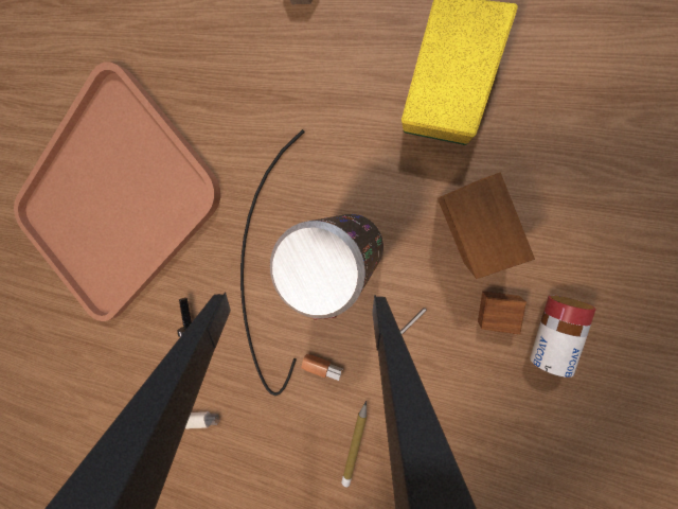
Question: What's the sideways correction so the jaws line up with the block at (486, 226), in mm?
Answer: Probably 125 millimetres right.

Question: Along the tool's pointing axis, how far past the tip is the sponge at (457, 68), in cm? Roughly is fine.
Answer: That'd be 17 centimetres.

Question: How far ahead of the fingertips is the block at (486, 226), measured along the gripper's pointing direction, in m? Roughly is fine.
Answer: Around 0.09 metres forward.

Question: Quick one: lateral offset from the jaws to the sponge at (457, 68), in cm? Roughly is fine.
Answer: 11 centimetres right to line up with the sponge at (457, 68).

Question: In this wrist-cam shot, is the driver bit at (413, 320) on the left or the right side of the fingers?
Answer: The driver bit at (413, 320)? right.

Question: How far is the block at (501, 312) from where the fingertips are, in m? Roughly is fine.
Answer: 0.21 metres from the fingertips.

